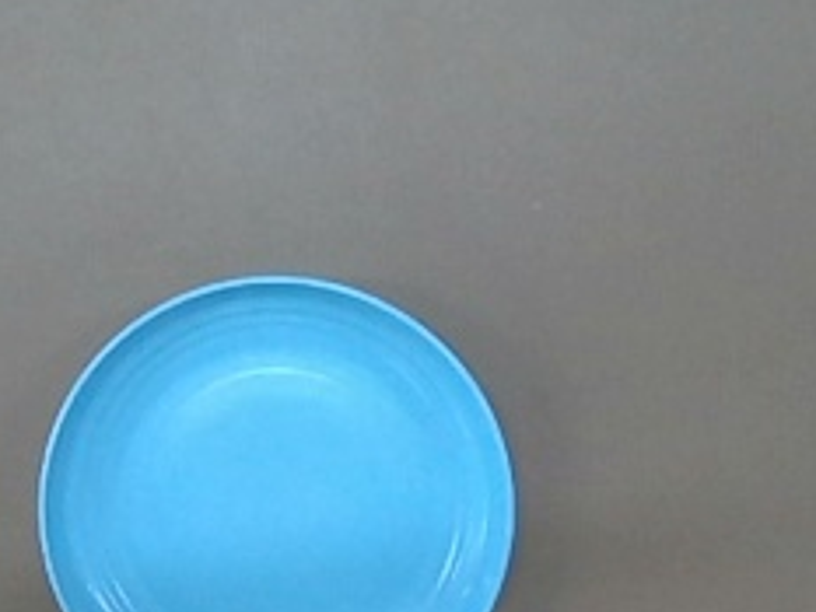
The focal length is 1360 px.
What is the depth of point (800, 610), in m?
0.592
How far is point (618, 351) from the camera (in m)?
0.580
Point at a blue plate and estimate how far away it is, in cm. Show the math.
Location: (274, 505)
Edges: (40, 508), (513, 508)
Size in the image = 513 - 40 = 473 px
Physical size ≈ 19.7 cm
Distance = focal length * physical size / size in the image = 1360 * 19.7 / 473 = 56.6 cm
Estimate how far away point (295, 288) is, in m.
0.553
